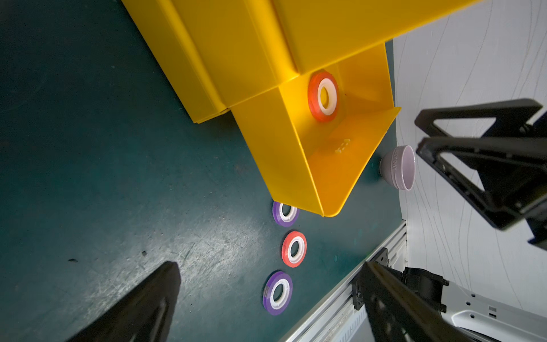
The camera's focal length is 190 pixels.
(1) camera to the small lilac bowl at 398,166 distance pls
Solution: Maybe 48.3 centimetres.
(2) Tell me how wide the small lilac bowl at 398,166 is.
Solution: 10.4 centimetres or so.
